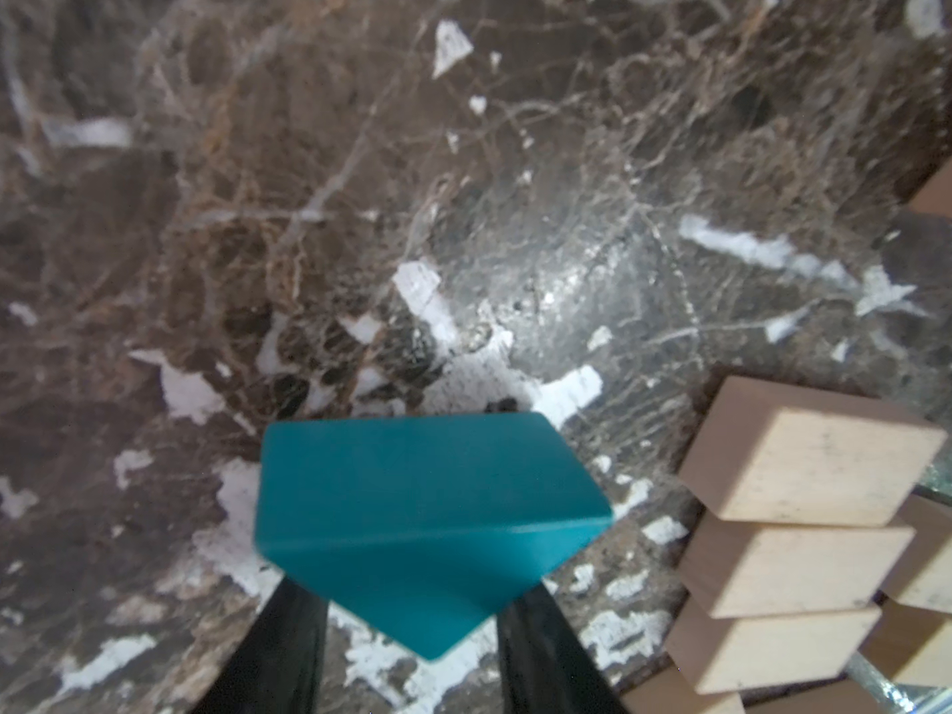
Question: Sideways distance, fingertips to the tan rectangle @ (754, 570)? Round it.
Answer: right: 9 cm

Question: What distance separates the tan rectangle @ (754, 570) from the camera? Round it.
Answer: 12 cm

